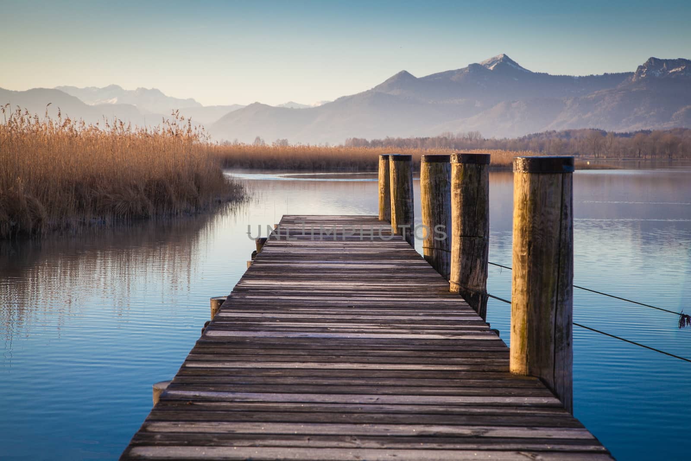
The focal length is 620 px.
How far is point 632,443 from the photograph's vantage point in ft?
12.2

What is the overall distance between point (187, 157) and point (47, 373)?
30.7ft

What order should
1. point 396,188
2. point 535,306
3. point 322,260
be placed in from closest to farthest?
1. point 535,306
2. point 322,260
3. point 396,188

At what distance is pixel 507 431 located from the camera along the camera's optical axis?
2197mm

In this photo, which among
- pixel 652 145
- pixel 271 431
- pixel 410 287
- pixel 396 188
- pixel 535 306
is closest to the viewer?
pixel 271 431

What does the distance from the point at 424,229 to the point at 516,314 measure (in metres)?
2.98

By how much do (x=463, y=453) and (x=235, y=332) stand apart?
64.0 inches

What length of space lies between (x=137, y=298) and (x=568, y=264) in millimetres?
5097

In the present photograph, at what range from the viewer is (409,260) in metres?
5.73

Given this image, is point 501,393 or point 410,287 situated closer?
point 501,393

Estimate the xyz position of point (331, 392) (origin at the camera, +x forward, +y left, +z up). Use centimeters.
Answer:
(252, 6, -66)

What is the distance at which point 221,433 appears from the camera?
7.07 ft

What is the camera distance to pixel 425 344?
318cm

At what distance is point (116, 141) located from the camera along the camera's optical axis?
12.5 metres

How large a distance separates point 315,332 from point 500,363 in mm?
988

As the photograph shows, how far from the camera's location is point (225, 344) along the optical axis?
3.12 m

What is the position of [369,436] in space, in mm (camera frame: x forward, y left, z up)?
(2166, -82, -714)

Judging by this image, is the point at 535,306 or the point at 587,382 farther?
the point at 587,382

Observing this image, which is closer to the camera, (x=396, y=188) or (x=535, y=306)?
(x=535, y=306)

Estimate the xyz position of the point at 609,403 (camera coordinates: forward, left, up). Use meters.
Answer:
(4.18, -1.77, -1.16)

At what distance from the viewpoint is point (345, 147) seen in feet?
115

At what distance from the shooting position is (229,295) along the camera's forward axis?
13.7 ft

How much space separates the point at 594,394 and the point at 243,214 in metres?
10.3
